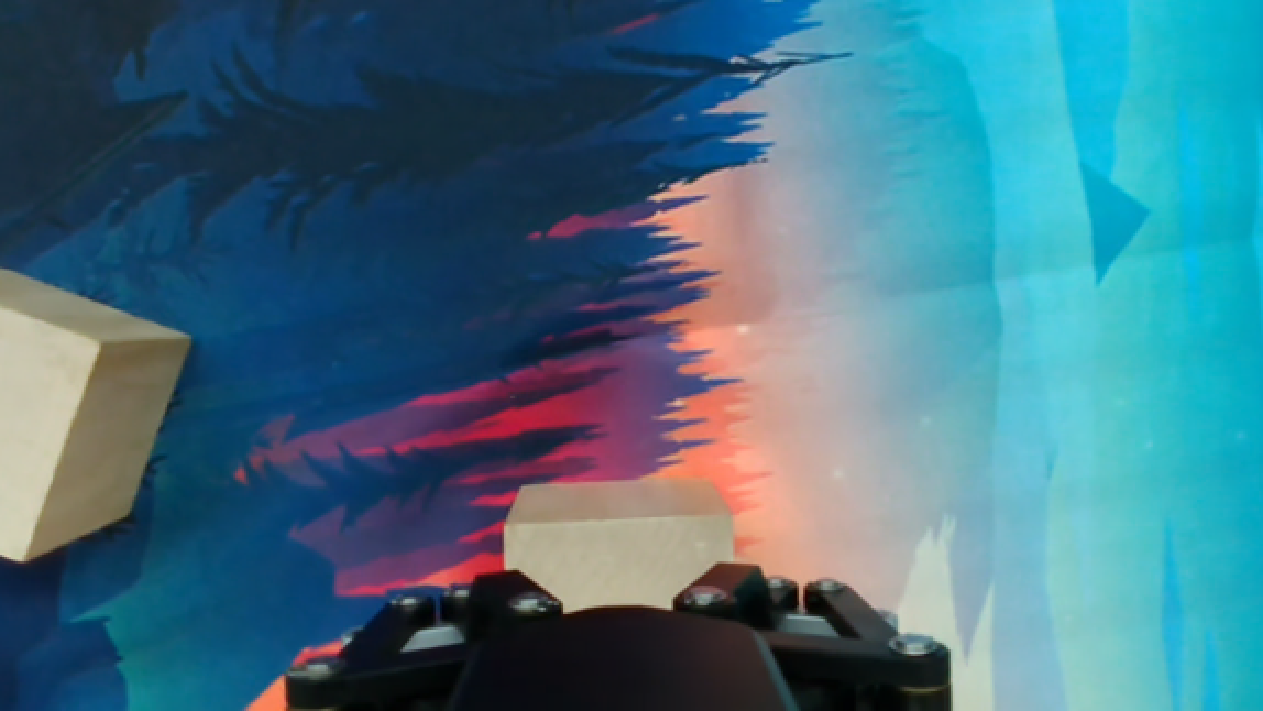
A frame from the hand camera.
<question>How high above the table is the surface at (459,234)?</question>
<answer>around 0 mm</answer>
